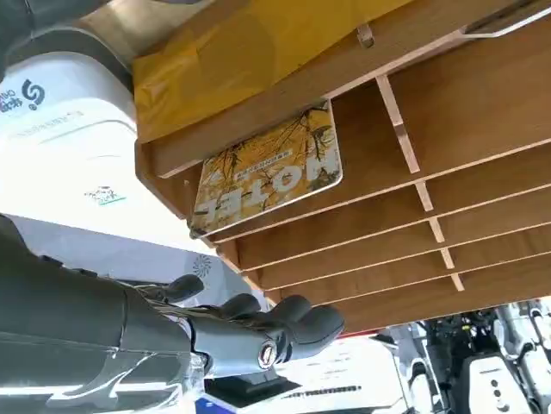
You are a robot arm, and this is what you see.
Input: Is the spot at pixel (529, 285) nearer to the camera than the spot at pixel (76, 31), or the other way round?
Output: the spot at pixel (76, 31)
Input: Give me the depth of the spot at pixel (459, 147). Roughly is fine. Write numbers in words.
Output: fifteen centimetres
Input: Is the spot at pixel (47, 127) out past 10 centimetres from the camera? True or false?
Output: true
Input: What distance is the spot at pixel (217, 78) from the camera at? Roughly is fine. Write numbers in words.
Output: fifteen centimetres
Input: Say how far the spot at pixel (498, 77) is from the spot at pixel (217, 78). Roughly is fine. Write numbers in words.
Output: eleven centimetres
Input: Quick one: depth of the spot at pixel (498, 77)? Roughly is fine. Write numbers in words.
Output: sixteen centimetres
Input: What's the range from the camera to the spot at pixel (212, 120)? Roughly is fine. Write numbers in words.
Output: fifteen centimetres
